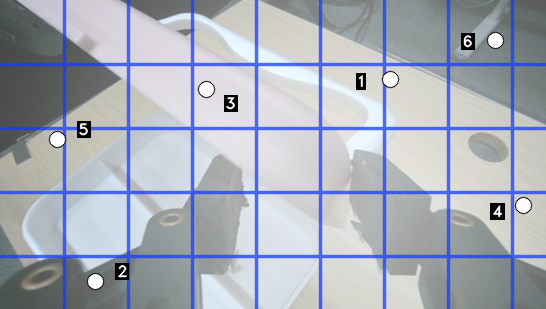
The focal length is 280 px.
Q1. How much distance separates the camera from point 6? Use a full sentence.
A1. Point 6 is at a depth of 1.400 m.

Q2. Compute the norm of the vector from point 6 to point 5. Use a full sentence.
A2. A straight line from point 6 to point 5 would be 1.834 m long.

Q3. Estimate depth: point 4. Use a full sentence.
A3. The distance from the camera to point 4 is 0.335 m.

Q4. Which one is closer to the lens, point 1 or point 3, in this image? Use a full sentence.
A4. Measured from the camera, the closer of point 1 and point 3 is point 3.

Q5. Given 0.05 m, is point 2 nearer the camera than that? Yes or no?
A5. No

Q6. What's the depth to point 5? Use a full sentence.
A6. Point 5 lies at roughly 0.445 m from the camera.

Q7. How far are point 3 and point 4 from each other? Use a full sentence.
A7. The estimated distance from point 4 to point 3 is 0.416 m.

